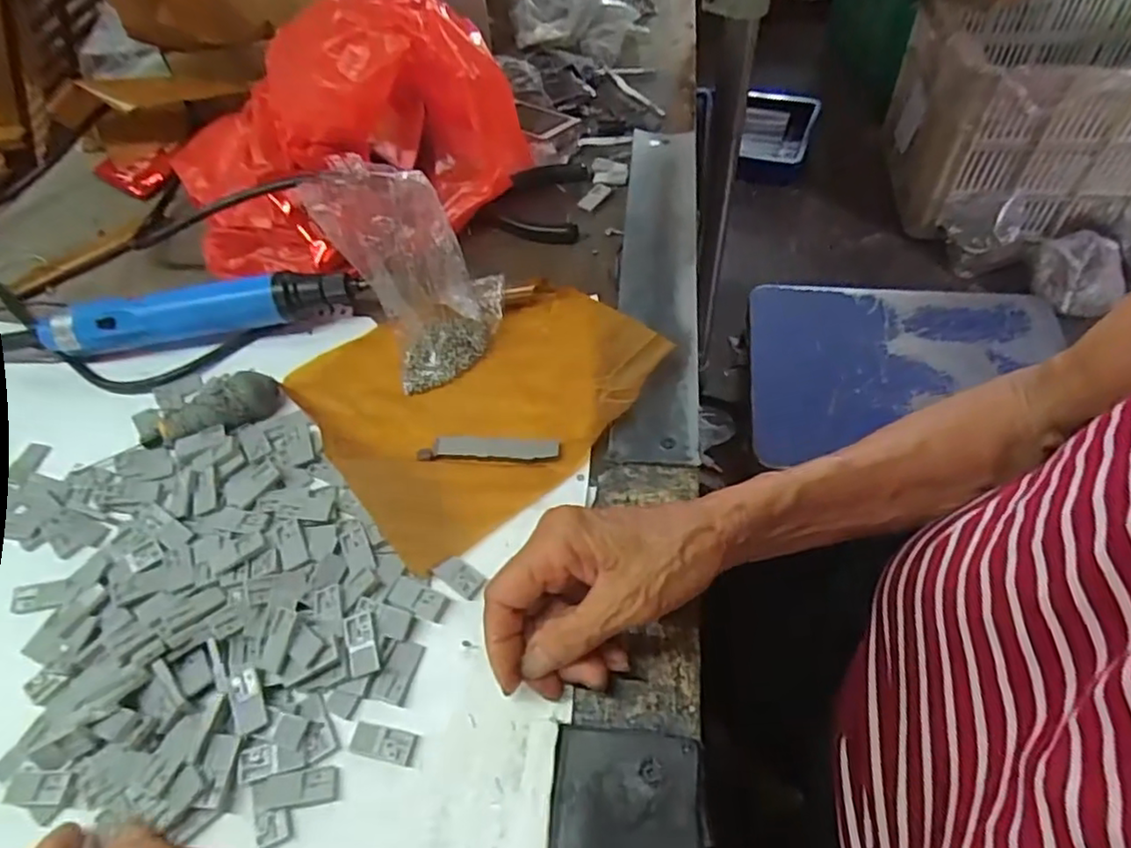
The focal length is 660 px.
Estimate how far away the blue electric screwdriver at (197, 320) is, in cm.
45.1
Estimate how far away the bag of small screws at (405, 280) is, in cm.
40.9
